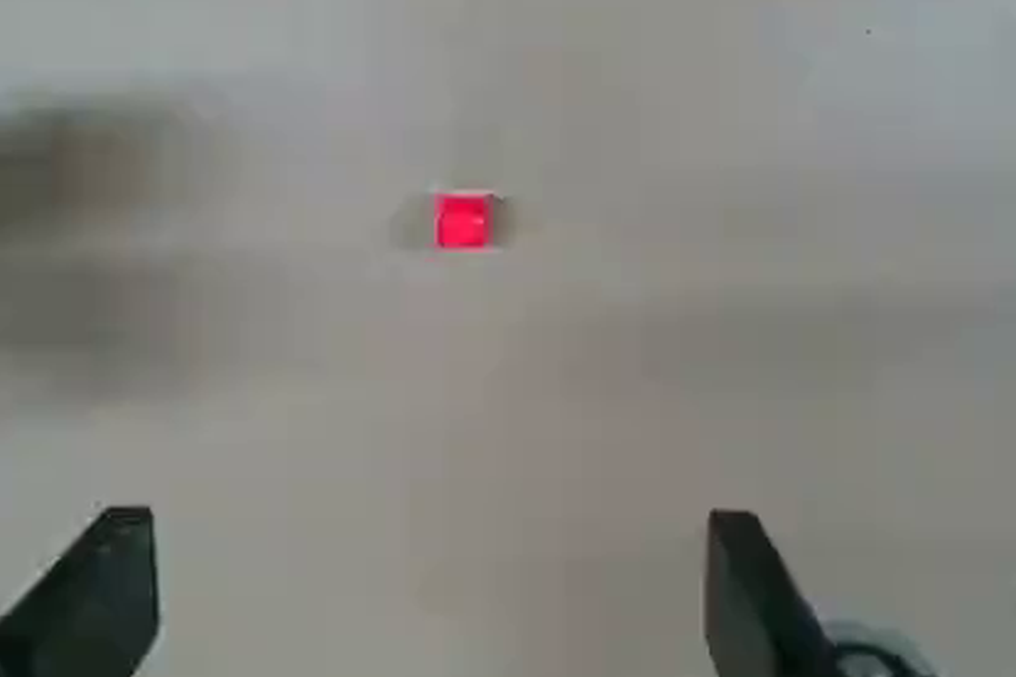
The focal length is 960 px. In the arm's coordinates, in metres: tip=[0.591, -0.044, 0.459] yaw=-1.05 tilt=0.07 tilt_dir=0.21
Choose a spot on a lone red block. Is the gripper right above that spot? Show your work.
Lone red block: at (467, 221)
Spot straight below the gripper: (471, 256)
Offset right in the picture ≈ -0.002 m
Offset up in the picture ≈ 0.023 m
Picture right, in the arm's axes = (cos(yaw), sin(yaw)) = (cos(-1.05), sin(-1.05)) = (0.498, -0.867)
Picture up, in the arm's axes = (-sin(yaw), cos(yaw)) = (0.867, 0.498)
Move = offset right × picture right + offset up × picture up = -0.002 × (0.498, -0.867) + 0.023 × (0.867, 0.498) = (0.019, 0.013) m
New position = tip + move = (0.591, -0.044) + (0.019, 0.013) = (0.610, -0.031) m
Length of the move = √(0.019² + 0.013²) = 0.023 m
Lined up (within 0.02 m)? 0.023 ≥ 0.02, so no
